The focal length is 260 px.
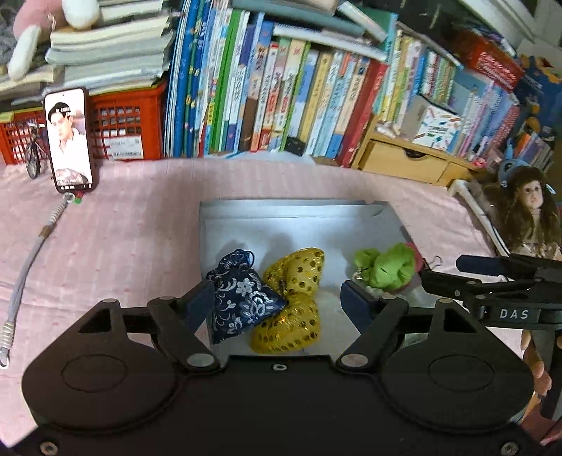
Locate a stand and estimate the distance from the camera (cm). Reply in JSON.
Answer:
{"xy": [70, 140], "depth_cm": 27.9}

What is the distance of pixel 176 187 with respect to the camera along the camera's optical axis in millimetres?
375

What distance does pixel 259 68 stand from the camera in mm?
373

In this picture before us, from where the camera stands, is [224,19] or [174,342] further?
[224,19]

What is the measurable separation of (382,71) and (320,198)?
252mm

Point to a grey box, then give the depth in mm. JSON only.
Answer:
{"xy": [292, 205], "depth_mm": 366}

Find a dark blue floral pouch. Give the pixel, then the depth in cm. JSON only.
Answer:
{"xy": [242, 295], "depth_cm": 23.5}

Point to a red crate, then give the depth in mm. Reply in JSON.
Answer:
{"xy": [123, 130], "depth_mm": 350}

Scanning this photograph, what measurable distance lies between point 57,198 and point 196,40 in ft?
1.05

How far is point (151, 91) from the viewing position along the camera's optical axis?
304 millimetres

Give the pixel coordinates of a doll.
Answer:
[530,210]

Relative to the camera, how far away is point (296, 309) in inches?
8.62

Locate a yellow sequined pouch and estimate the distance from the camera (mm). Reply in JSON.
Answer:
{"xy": [295, 302], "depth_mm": 226}

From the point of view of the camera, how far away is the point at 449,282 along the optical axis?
181 millimetres

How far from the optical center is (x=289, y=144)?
510mm

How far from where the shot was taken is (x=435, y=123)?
0.47 meters

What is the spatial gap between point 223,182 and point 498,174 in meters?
0.70

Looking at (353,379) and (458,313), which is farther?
(458,313)

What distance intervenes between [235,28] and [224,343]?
0.41 m

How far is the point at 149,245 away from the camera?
0.976 feet

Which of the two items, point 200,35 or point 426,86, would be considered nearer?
point 200,35

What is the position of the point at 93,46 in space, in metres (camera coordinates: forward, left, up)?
(0.228, 0.253, 0.239)

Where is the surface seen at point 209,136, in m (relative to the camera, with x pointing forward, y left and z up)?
(0.436, 0.122, 0.149)
